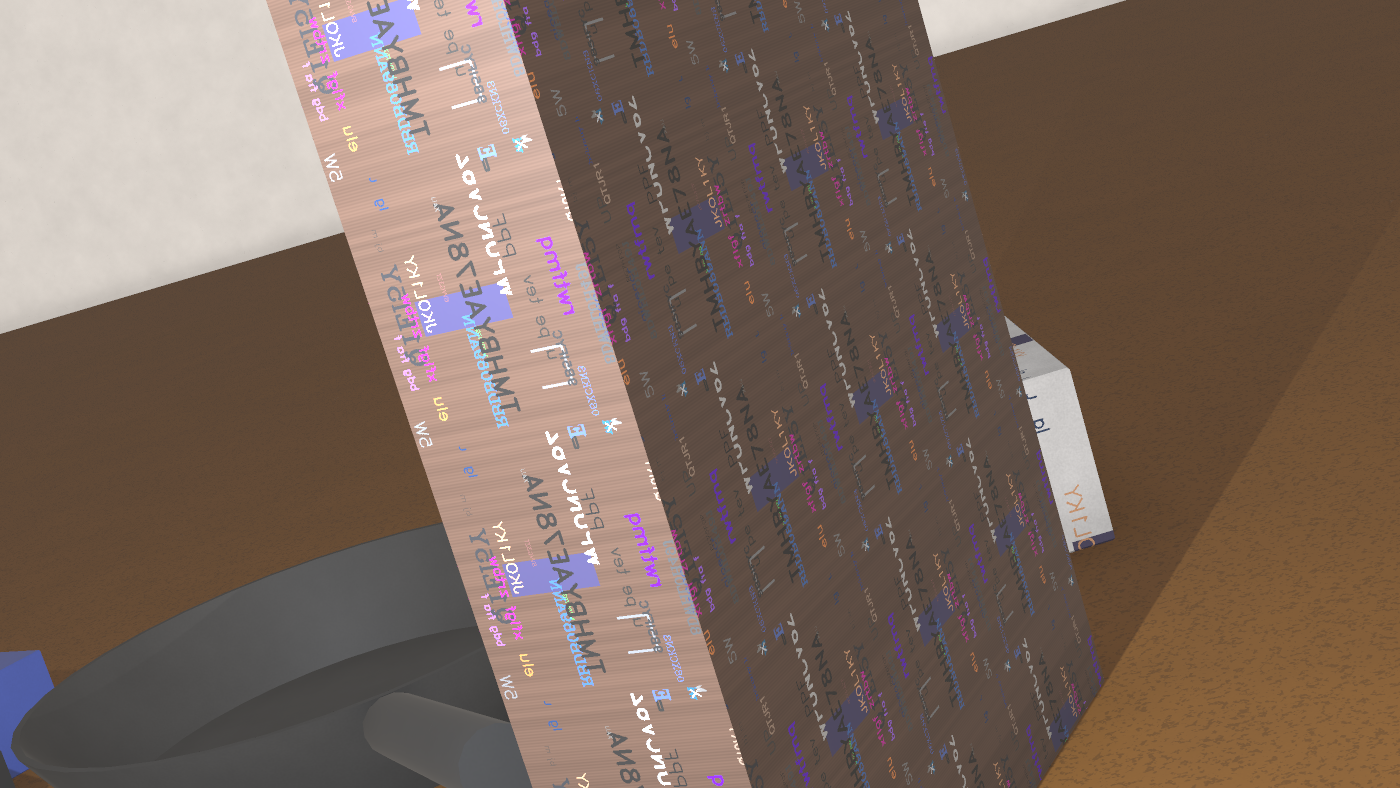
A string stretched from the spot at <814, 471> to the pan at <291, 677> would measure 45.7 cm.
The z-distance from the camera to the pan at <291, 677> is 87.0 cm.
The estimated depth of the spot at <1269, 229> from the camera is 119.5 cm.
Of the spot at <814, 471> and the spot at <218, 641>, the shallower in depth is the spot at <814, 471>.
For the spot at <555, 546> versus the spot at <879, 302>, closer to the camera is the spot at <555, 546>.
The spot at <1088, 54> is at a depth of 259.2 cm.
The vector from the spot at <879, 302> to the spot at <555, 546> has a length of 13.1 cm.
